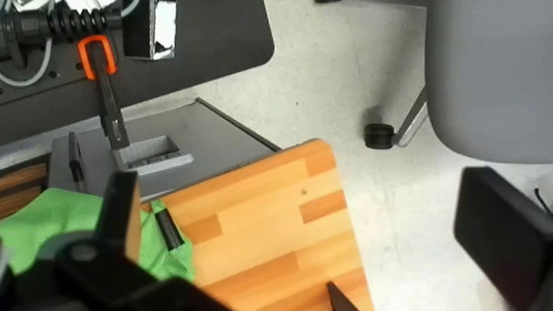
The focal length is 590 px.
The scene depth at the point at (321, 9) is 4.4 feet.
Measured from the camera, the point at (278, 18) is 4.3 feet away.
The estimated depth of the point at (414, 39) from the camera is 4.7 feet.
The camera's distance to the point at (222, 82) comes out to 4.3 feet.
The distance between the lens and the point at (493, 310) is 5.5 feet.
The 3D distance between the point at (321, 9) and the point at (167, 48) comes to 2.8 feet.
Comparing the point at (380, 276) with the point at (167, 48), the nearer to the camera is the point at (167, 48).
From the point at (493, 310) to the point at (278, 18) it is 3.2 feet.
